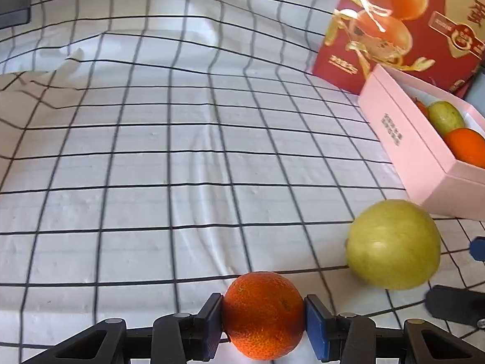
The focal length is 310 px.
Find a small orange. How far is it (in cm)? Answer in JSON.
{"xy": [263, 314], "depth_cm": 12.4}
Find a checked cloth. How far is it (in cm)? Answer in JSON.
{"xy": [128, 169], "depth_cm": 22.1}
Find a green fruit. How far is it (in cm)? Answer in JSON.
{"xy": [393, 243], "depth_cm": 17.1}
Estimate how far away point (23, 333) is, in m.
0.128
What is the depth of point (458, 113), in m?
0.354
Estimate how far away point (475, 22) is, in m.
0.286
